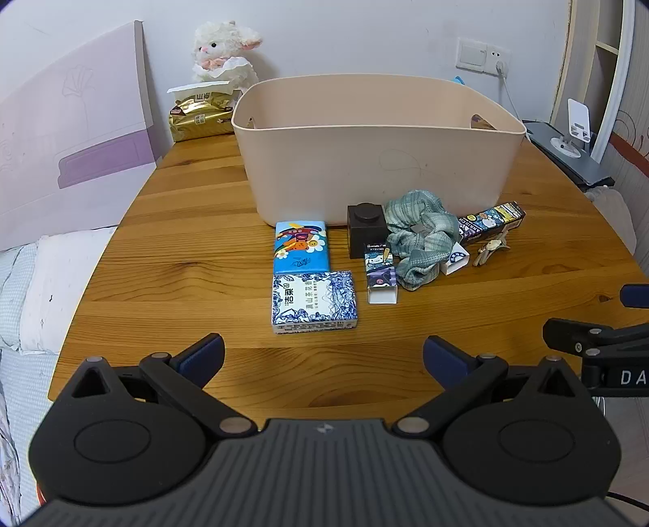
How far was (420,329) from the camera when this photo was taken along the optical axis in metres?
0.229

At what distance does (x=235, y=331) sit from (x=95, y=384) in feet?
0.535

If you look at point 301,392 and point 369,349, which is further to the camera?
point 369,349

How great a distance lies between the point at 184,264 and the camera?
0.285 m

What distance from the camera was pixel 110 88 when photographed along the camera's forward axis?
1.641 feet

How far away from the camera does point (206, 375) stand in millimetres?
118

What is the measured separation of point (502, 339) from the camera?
217 mm

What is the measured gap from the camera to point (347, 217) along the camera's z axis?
28.7 cm

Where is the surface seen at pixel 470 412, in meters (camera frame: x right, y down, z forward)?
(0.034, 0.035, 0.060)

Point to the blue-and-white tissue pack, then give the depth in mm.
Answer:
[314, 302], 223 mm

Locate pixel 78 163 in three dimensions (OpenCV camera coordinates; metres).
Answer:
(-0.682, -0.281, 0.593)

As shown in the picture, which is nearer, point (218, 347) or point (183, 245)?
point (218, 347)

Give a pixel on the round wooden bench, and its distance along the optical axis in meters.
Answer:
[170,227], 0.327 meters

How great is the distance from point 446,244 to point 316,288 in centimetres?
10.5

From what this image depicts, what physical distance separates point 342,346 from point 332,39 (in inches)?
26.88

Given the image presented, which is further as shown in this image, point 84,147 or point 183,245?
point 84,147

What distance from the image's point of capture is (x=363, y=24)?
1.774ft

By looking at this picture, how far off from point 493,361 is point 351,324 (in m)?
0.141

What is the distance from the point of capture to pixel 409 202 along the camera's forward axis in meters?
0.247
